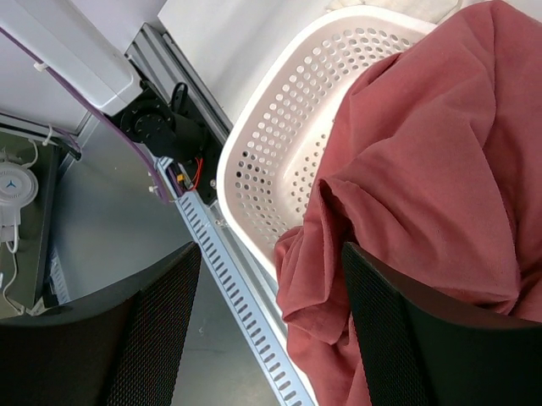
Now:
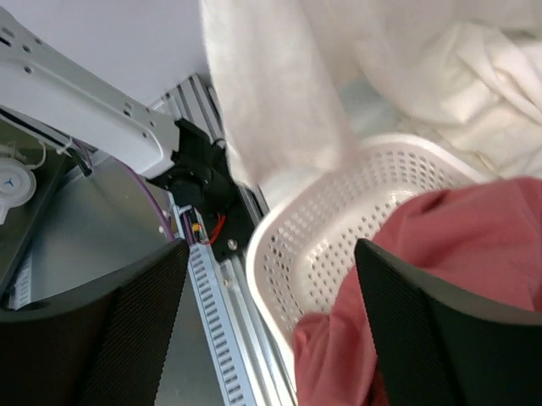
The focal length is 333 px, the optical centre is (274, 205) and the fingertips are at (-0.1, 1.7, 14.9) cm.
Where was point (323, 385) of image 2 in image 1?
[295, 285]
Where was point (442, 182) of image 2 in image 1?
[398, 50]
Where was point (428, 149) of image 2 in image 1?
[370, 15]
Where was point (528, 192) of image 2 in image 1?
[474, 19]
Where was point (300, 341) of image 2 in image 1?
[280, 254]
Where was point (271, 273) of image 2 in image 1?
[248, 198]
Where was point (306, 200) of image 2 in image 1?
[264, 115]
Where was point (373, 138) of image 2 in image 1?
[309, 26]
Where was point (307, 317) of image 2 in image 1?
[288, 233]
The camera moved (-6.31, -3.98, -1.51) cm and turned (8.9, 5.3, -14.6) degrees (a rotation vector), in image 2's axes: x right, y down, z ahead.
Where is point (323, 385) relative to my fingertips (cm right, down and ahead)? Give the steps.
Match in image 1: (295, 285)
Lens distortion: small
Corrected for the turn = (295, 285) rotated by (-8.9, -5.3, 14.6) degrees = (236, 341)
Parallax in x = 236 − 323 = -87 px
Pixels from centre = 236 − 274 = -38 px
Depth = (focal length × move right − pixels from centre × move ahead) ÷ parallax = (333 × (-6.31) − (-38) × (-1.51)) ÷ (-87) = (-2101.23 − 57.38) ÷ (-87) = -2158.61 ÷ (-87) = 24.8 cm
Right of the camera ≈ 3.7 cm
Down from the camera ≈ 13.6 cm
From the fingertips = (right, down, depth) − fingertips = (3.7, 13.6, 24.8) − (-0.1, 1.7, 14.9) = (3.8, 11.9, 9.9) cm
Would closing now pinch that exact spot? no
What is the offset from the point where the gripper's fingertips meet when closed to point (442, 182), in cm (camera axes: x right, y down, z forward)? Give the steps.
Match in image 1: (398, 50)
Lens distortion: small
Corrected for the turn = (398, 50) rotated by (-8.9, -5.3, 14.6) degrees = (385, 141)
Parallax in x = 385 − 442 = -57 px
Pixels from centre = 385 − 274 = 111 px
Depth = (focal length × move right − pixels from centre × move ahead) ÷ parallax = (333 × (-6.31) − 111 × (-1.51)) ÷ (-57) = (-2101.23 − (-167.61)) ÷ (-57) = -1933.62 ÷ (-57) = 33.9 cm
Right of the camera = (x − centre x) × depth ÷ focal length = (442 − 274) × 33.9 ÷ 333 = 17.1 cm
Down from the camera = (y − centre y) × depth ÷ focal length = (182 − 205) × 33.9 ÷ 333 = -2.3 cm
From the fingertips = (right, down, depth) − fingertips = (17.1, -2.3, 33.9) − (-0.1, 1.7, 14.9) = (17.2, -4.0, 19.0) cm
Would closing now pinch that exact spot? no
